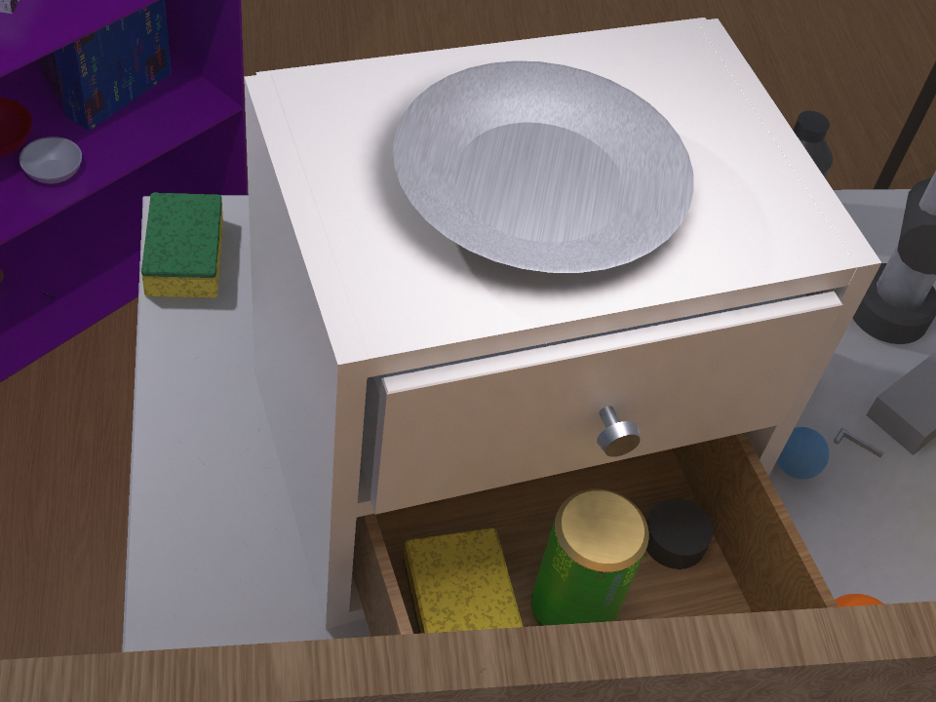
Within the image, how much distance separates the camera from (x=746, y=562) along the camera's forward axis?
0.996 meters

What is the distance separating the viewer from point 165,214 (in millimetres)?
1176

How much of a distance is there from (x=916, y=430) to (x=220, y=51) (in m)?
1.439

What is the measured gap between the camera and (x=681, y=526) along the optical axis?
101.8cm

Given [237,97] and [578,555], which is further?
[237,97]

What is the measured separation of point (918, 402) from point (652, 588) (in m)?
0.319

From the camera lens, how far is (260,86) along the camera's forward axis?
0.860 meters

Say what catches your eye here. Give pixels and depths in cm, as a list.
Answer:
- cap (678, 533): 101.3 cm
- sponge (182, 246): 115.5 cm

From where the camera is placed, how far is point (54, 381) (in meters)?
2.194

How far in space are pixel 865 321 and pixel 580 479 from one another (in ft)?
1.129

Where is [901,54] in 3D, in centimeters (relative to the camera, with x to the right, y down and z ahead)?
(100.9, -69.1, 301.7)

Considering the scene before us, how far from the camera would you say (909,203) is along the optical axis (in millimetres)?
1152

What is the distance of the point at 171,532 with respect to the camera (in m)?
1.015

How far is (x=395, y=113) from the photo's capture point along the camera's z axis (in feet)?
2.815

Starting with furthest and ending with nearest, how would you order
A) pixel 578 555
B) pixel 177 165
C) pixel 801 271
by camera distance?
1. pixel 177 165
2. pixel 578 555
3. pixel 801 271

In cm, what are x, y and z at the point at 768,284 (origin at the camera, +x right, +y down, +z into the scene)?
(18.5, -4.1, 79.8)

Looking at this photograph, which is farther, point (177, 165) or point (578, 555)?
point (177, 165)

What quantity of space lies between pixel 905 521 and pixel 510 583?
1.192 ft
